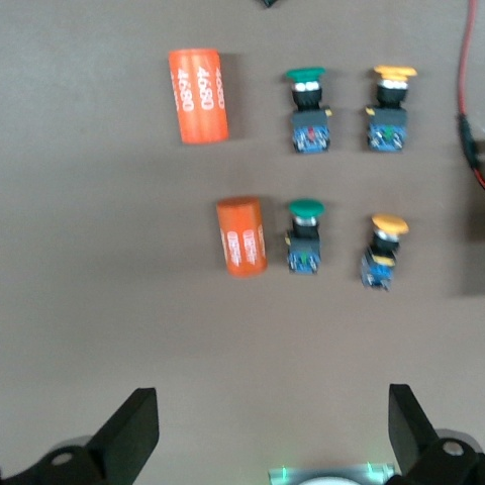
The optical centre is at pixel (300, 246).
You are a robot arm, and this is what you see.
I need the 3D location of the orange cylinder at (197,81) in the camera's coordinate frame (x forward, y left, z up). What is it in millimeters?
(351, 92, 149)
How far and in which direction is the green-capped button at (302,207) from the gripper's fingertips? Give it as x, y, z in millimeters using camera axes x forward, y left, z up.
(251, -13, 104)
